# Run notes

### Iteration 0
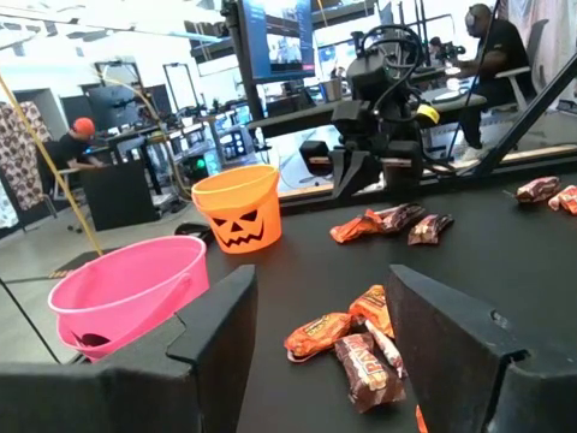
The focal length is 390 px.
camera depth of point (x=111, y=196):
3.84m

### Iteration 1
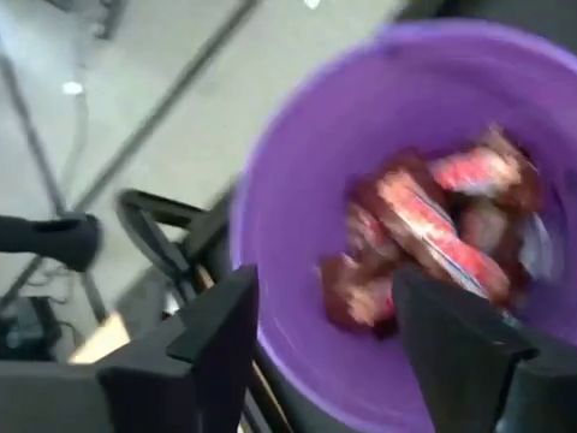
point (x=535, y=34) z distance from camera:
0.23m
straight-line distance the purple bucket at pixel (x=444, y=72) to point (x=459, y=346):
0.12m
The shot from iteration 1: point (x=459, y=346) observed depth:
0.07m
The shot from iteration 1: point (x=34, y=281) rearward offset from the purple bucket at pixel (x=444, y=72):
1.73m
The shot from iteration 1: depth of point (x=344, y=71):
0.16m
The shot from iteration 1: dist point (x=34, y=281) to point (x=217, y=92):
1.31m
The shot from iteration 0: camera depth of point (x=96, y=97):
4.34m
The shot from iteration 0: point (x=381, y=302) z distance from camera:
0.39m
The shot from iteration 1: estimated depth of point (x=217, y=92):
1.52m
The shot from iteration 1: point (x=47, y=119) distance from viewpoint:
2.08m
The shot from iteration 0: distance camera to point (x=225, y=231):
0.64m
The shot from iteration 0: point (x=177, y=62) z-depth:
5.07m
